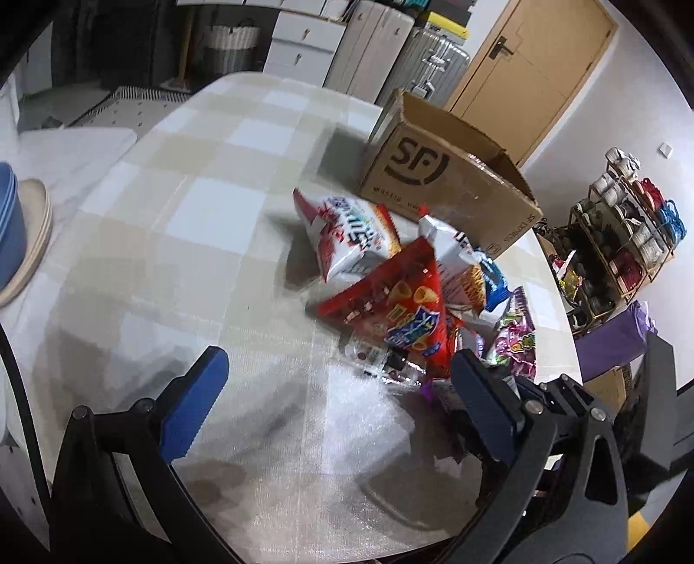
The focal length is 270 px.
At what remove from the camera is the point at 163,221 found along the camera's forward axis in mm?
211

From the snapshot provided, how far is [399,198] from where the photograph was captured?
0.32 m

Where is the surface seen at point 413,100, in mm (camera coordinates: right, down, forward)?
(116, -282, 358)

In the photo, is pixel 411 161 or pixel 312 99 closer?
pixel 411 161

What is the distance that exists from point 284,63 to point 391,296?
5.781ft

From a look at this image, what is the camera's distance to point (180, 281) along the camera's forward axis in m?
0.19

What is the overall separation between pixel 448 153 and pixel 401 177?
6.4 centimetres

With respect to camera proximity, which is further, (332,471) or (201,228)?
(201,228)

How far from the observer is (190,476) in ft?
0.35

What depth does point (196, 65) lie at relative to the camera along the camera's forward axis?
1241 mm

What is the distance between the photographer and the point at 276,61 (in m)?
1.25

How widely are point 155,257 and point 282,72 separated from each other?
171.4 cm

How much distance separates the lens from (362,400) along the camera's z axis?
0.621ft

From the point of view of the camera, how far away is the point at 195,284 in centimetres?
19.2

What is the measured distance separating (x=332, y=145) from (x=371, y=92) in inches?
57.16

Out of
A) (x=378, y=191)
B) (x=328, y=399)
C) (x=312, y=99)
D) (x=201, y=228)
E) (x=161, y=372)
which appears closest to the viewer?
(x=161, y=372)

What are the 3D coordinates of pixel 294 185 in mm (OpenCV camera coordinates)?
(-56, -103, 300)

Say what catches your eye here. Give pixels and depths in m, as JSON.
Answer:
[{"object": "box", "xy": [451, 182], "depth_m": 0.281}, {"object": "red-and-white bag", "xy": [347, 234], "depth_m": 0.198}]
